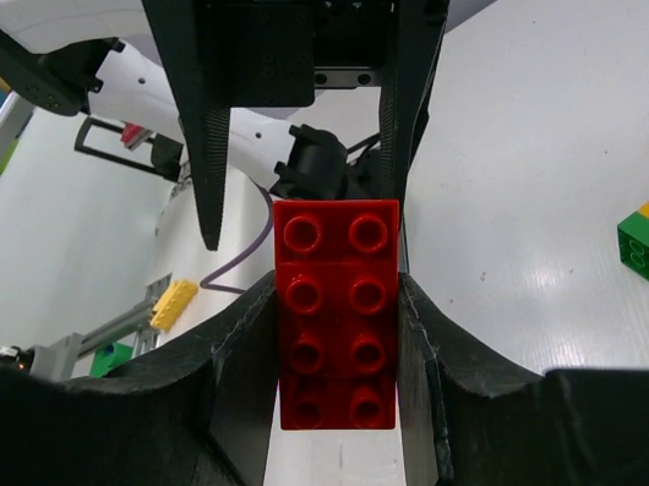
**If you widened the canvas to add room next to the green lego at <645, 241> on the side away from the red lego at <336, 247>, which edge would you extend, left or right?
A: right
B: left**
A: right

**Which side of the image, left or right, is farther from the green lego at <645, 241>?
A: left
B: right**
A: left

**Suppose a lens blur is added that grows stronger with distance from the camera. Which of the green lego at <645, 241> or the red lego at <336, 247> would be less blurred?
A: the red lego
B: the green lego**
A: the red lego

